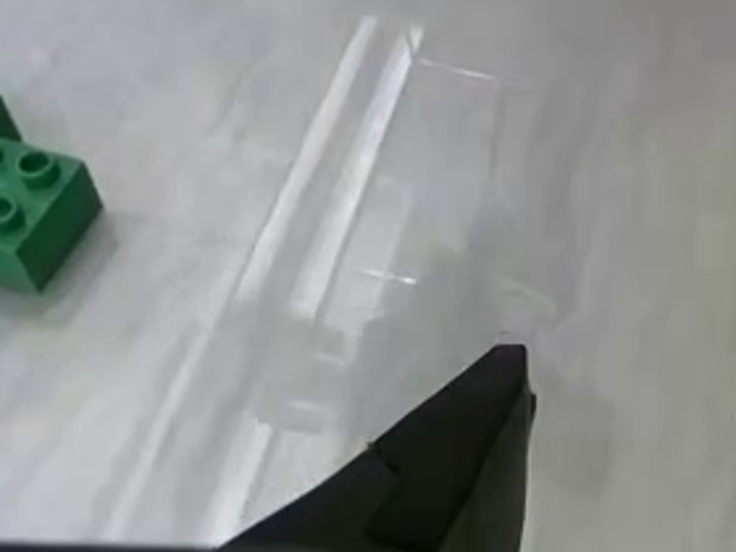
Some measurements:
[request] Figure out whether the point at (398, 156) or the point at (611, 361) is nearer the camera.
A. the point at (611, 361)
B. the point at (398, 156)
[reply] A
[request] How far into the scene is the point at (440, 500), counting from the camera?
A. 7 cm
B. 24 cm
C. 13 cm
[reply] A
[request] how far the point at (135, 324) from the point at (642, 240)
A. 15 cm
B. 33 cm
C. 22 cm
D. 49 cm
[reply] A
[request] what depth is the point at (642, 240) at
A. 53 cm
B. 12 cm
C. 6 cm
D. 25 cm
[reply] D
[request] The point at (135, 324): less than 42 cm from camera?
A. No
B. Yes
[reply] B
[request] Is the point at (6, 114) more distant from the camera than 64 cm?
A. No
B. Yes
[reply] A
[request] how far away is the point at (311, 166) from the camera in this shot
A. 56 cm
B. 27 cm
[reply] B
